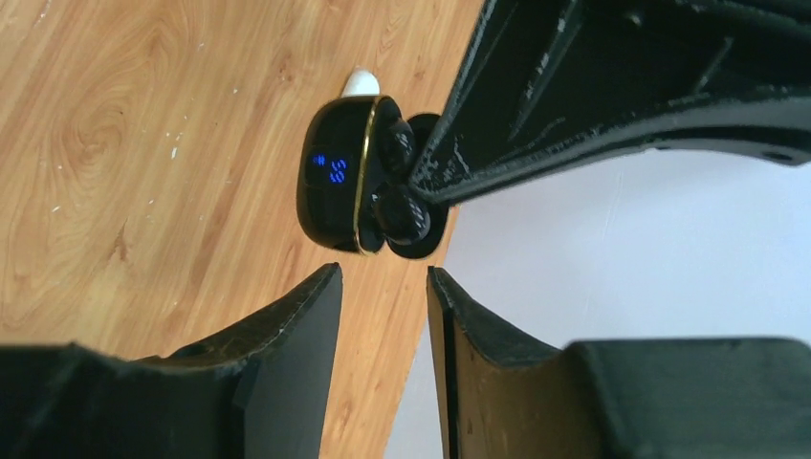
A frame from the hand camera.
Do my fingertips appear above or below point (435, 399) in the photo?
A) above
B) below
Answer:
A)
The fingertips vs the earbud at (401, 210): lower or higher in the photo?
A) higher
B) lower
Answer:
B)
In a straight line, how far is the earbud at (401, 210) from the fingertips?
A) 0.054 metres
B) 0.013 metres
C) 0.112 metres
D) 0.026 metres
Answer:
D)
